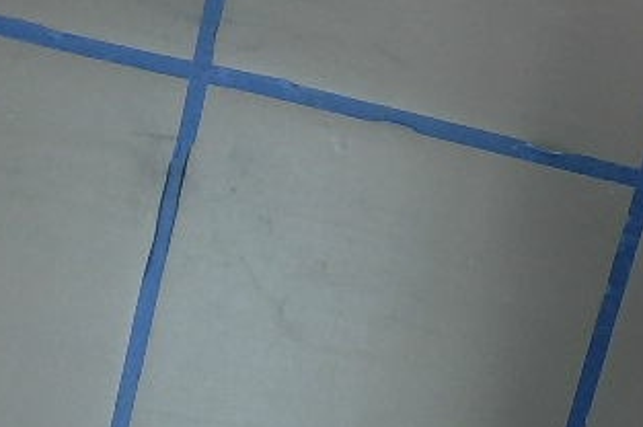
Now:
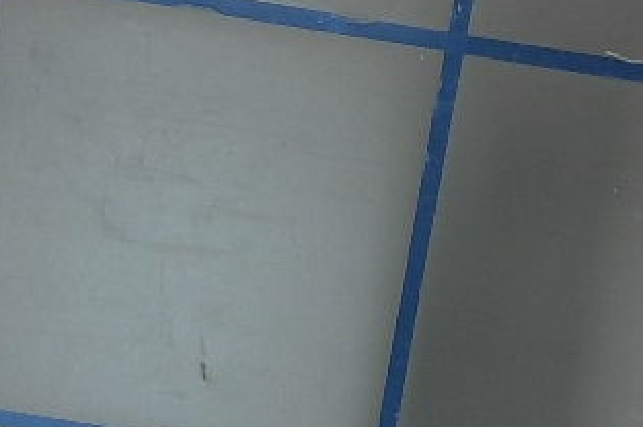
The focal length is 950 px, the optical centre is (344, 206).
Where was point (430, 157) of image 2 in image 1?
[610, 288]
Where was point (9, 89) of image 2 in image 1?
[205, 186]
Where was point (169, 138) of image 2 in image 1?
[355, 247]
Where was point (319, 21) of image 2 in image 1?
[514, 148]
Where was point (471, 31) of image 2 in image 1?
out of view
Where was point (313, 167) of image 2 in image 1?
[493, 288]
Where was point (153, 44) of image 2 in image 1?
[349, 155]
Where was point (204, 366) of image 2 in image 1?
out of view
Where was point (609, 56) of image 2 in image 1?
out of view
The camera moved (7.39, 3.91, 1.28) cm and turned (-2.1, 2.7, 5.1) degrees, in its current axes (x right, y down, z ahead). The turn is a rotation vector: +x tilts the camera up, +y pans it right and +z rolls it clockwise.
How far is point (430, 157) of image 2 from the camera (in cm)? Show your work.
In image 1: (610, 288)
Lens distortion: small
Without the rotation = (610, 288) rotated by (2.1, -2.7, -5.1) degrees = (566, 231)
Disparity in x = 566 - 430 = 136 px
Pixels from centre = 566 - 344 = 222 px
Depth = (focal length * move right - pixels from centre * move ahead) / disparity = (950 * 7.39 - 222 * 1.28) / 136 = (7020.5 - 284.16) / 136 = 6736.34 / 136 = 49.5 cm
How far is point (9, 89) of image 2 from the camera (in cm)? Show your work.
In image 1: (205, 186)
Lens distortion: small
Without the rotation = (205, 186) rotated by (2.1, -2.7, -5.1) degrees = (156, 165)
Disparity in x = 156 - 9 = 147 px
Pixels from centre = 156 - 344 = -188 px
Depth = (focal length * move right - pixels from centre * move ahead) / disparity = (950 * 7.39 - (-188) * 1.28) / 147 = (7020.5 - (-240.64)) / 147 = 7261.14 / 147 = 49.4 cm
